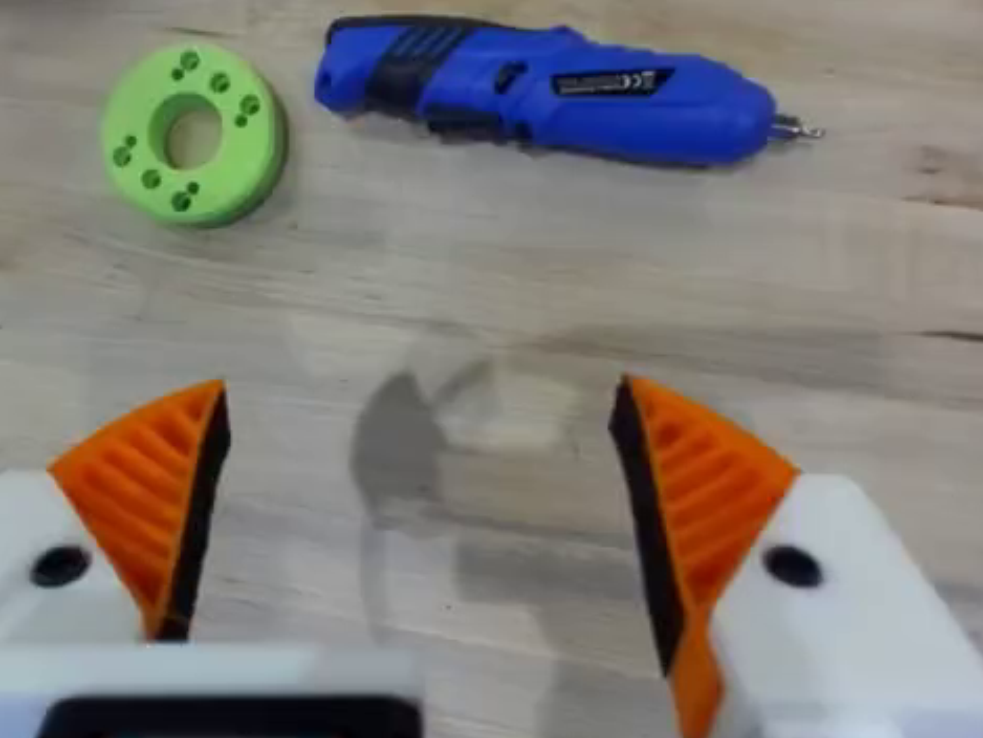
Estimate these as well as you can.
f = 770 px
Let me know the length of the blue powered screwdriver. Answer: 22.2 cm
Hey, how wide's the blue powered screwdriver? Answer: 4.9 cm
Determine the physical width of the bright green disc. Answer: 9.1 cm
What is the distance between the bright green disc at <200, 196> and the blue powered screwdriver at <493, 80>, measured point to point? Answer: 14.9 cm
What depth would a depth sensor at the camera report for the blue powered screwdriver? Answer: 33.5 cm
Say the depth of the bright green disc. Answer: 37.1 cm
